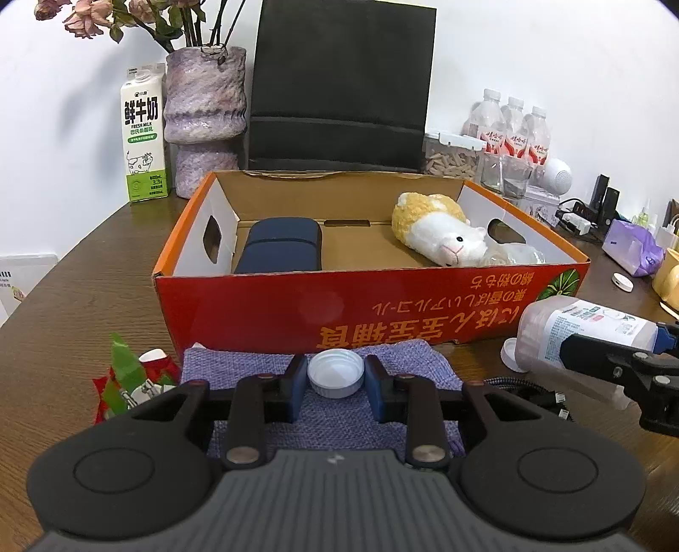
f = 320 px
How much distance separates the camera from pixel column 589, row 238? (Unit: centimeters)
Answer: 50.0 centimeters
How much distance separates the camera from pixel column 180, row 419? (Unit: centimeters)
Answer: 7.0 centimeters
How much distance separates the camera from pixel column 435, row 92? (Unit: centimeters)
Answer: 49.2 centimeters
